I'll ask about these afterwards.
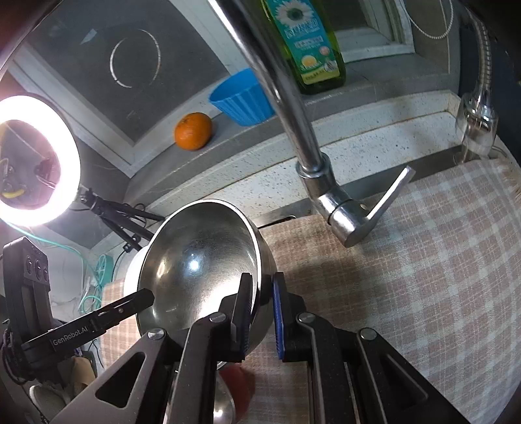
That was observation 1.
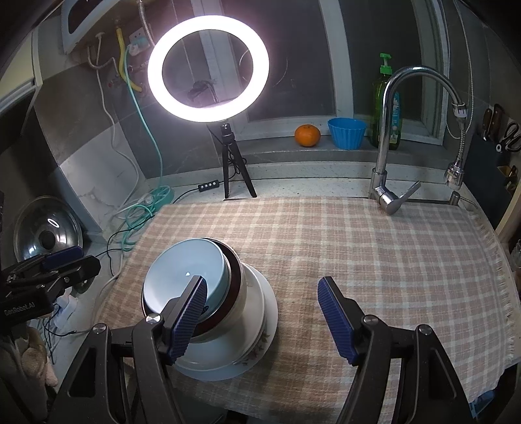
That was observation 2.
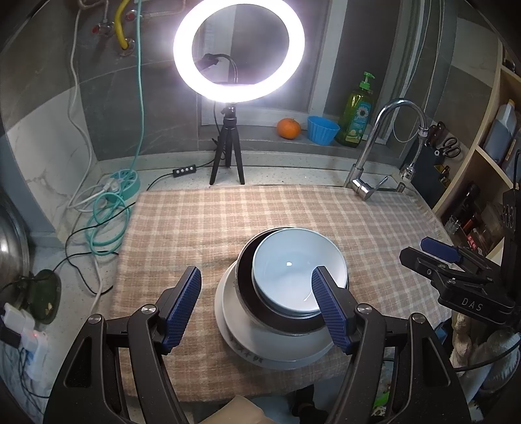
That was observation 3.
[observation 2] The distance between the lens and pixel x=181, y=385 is 216 millimeters.
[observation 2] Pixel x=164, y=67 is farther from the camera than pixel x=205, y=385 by 73 millimeters.
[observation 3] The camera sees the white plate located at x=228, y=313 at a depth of 235 millimeters.
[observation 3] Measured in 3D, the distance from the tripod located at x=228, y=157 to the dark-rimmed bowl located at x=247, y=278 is 415 millimeters.
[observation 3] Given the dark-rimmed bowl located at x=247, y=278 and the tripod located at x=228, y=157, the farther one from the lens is the tripod.
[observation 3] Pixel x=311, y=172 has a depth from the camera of 638 millimeters.
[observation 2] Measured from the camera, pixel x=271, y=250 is 367 millimeters away.
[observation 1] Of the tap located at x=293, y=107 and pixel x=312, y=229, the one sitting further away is pixel x=312, y=229.
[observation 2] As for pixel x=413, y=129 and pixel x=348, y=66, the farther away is pixel x=413, y=129.
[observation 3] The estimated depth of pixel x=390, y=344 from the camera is 60 millimeters.
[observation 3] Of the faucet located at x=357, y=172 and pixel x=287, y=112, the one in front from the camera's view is the faucet located at x=357, y=172.
